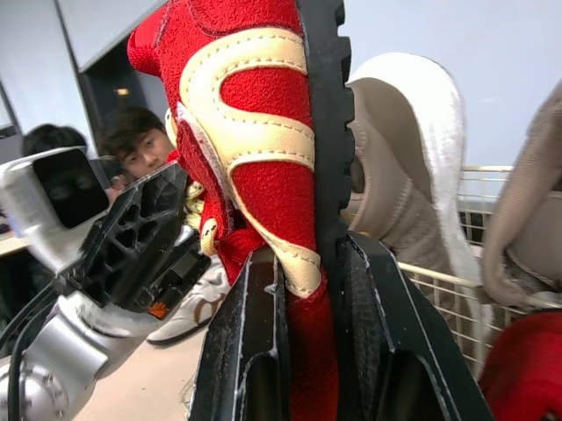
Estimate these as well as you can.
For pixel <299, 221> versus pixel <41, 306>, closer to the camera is pixel <299, 221>.
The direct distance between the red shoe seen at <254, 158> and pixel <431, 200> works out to 16.6cm.
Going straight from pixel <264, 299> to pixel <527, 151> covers 13.1cm.
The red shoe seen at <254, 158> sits 7.9cm from the camera.
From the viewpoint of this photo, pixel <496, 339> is 13.2cm away.
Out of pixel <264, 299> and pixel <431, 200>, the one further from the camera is pixel <431, 200>.
